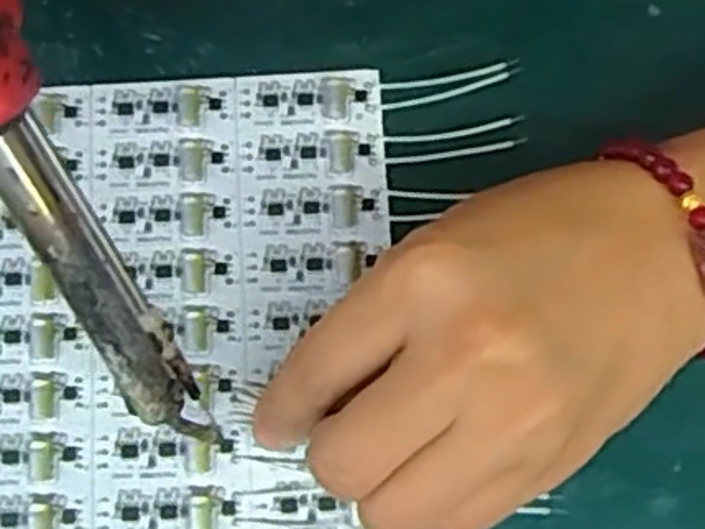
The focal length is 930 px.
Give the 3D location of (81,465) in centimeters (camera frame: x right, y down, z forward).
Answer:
(-8.1, 6.0, 27.3)

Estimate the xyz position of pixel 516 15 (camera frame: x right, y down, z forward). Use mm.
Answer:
(53, -82, 313)

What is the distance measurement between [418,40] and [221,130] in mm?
71

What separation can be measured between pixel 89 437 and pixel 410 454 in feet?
0.361

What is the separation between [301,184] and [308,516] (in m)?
0.102

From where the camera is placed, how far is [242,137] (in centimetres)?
29.9

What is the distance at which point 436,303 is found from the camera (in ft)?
0.686

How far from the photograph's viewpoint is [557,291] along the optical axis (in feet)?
0.703

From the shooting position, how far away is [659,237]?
0.236m

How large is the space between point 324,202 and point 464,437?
10.6 cm

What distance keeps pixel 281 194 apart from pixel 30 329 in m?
0.088

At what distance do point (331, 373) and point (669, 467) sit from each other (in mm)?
117

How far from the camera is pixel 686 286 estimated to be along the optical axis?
0.781 feet

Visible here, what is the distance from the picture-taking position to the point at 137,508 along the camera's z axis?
0.271 m

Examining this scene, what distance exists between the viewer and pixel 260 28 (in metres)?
0.307

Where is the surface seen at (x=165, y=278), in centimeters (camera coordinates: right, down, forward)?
(-5.8, 0.4, 28.7)

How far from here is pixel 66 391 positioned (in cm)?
27.8

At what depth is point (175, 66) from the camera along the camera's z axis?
0.994 ft
